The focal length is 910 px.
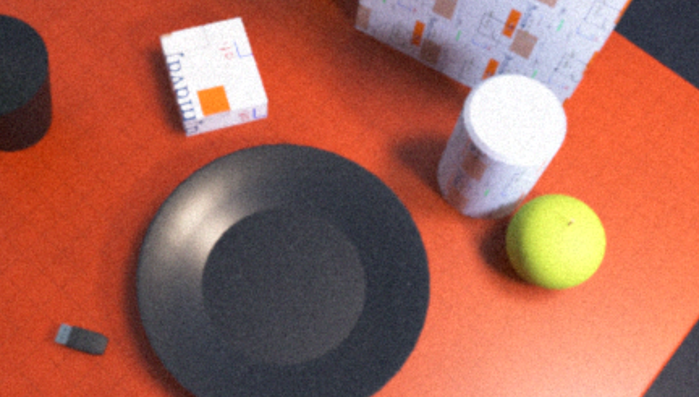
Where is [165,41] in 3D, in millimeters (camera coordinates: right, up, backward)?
(-153, 131, -750)

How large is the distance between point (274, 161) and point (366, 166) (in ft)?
0.259

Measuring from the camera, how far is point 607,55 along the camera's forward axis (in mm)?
817

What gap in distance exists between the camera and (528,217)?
2.243 ft

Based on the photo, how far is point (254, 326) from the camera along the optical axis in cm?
68.4

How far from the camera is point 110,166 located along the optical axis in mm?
730

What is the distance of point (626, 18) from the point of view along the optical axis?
1801 mm

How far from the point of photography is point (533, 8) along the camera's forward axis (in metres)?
0.669

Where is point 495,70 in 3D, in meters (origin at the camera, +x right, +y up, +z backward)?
(0.120, 0.105, -0.752)

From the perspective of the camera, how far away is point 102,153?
734 millimetres

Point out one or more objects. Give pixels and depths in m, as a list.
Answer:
- plug [83, 339]: 0.662 m
- plate [283, 284]: 0.700 m

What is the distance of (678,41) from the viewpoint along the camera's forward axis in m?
1.791

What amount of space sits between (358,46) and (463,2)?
0.410 ft

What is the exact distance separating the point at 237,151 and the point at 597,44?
0.929ft

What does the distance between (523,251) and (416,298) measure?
8.6cm
